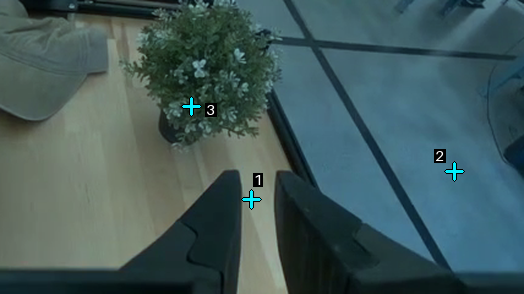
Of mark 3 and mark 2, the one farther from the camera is mark 2.
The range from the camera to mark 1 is 1.9 ft.
